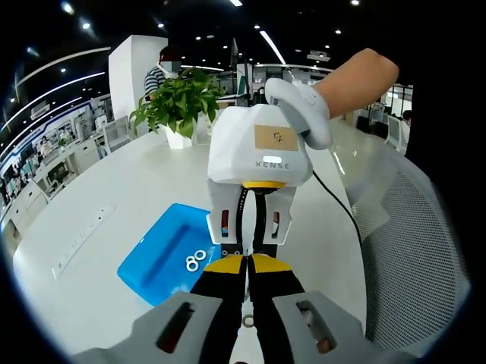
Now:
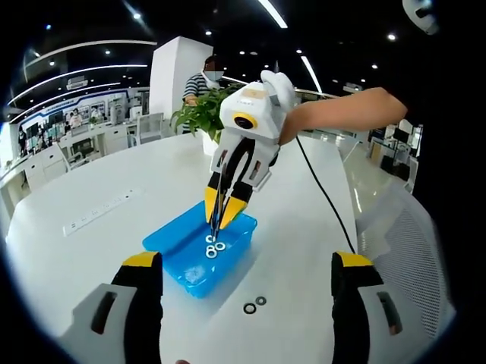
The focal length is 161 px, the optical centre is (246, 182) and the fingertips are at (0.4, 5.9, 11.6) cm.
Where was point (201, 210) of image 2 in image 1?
[174, 215]
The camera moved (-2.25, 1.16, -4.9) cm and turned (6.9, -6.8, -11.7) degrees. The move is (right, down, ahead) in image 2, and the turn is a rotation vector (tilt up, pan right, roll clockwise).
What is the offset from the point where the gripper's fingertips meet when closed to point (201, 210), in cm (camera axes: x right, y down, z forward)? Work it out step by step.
Match in image 1: (174, 215)
Lens distortion: too large to triangulate
Depth: about 31.2 cm
Right of the camera: about -9.0 cm
Down from the camera: about 5.7 cm
Offset = (right, down, depth) - fingertips = (-9.0, 5.7, 31.2) - (0.4, 5.9, 11.6) = (-9.4, -0.2, 19.6) cm
If I closed now, would that point be between the fingertips? no
